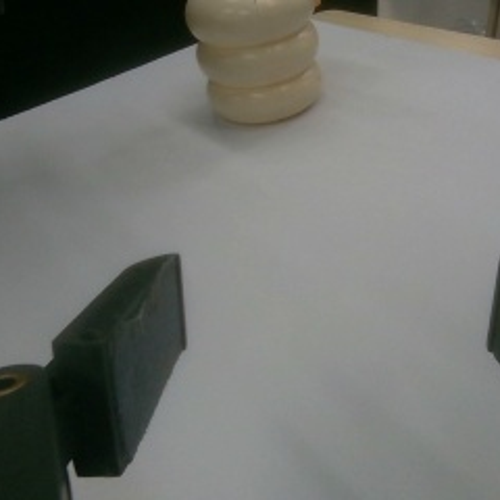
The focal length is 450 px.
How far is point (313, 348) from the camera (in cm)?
21.9
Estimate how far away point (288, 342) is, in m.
0.224
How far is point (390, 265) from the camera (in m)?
0.252
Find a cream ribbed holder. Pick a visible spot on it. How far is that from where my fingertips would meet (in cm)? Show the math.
Where the fingertips would meet: at (331, 276), depth: about 11.2 cm
Cream ribbed holder: at (255, 34), depth: about 33.4 cm
Forward = object depth - fingertip depth = 33.4 - 11.2 = 22.2 cm
Right of the fingertips: about -3.8 cm
Down from the fingertips: about -16.6 cm
Straight-line distance = sqrt(forward^2 + right^2 + down^2) = sqrt(22.2^2 + (-3.8)^2 + (-16.6)^2) = 28.0 cm
